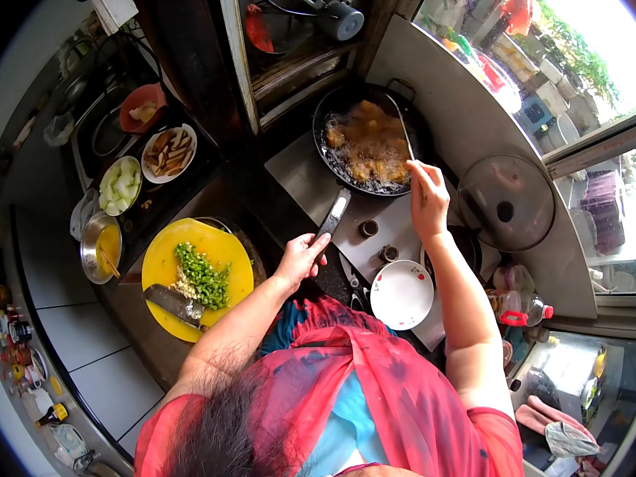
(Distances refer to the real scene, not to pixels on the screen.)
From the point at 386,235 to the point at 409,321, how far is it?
258mm

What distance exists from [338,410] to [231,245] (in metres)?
0.55

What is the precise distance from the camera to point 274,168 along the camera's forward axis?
680mm

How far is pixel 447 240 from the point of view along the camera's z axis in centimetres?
37.4

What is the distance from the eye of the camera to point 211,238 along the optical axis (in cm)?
64.5

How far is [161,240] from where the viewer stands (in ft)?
2.04

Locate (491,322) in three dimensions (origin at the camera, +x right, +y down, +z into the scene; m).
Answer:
(0.266, 0.129, 0.291)

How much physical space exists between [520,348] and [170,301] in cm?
120.2

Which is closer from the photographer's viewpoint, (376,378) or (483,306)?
(376,378)

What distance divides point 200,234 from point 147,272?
0.21 m

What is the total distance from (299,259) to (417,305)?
42.0cm

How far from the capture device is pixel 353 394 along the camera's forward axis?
209mm

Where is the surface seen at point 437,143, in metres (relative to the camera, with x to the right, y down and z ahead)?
(0.397, -0.323, 0.709)

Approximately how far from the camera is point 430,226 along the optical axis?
0.37 meters

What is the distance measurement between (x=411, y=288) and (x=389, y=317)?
0.341 feet

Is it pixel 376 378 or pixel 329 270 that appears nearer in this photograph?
pixel 376 378

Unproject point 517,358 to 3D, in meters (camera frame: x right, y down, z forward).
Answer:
(0.747, 0.452, 0.606)

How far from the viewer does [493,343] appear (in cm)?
26.7

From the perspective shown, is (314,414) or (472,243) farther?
(472,243)

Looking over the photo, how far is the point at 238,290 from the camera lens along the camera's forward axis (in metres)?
0.64

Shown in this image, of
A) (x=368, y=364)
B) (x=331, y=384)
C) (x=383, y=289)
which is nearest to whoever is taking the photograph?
(x=331, y=384)

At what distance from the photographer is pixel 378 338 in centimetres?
32.9

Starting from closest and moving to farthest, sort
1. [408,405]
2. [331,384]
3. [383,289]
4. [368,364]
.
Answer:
[408,405], [331,384], [368,364], [383,289]
